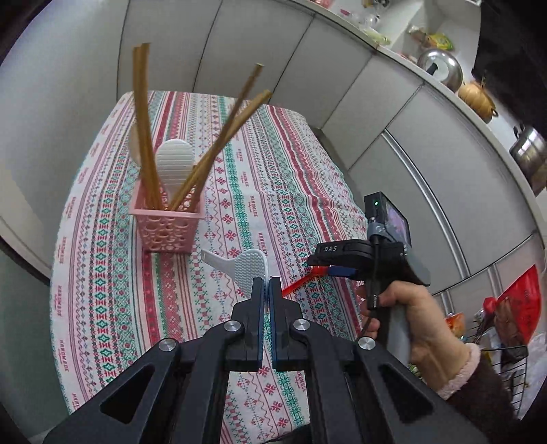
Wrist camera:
Is the separation between point (179, 256) and the camera under 420 mm? -> Yes.
Is the separation between the pink basket at (168, 224) and the camera under 370 mm? -> Yes.
Is the separation between the patterned tablecloth at (301, 178) and the camera under 200 mm? -> No.
Is the separation between point (373, 329) and the camera under 400 mm? -> Yes.
Is the separation between point (299, 109) and the camera under 2000 mm? -> Yes.
Is the separation between the white ribbed rice paddle at (173, 164) and the camera under 100 mm? -> No.
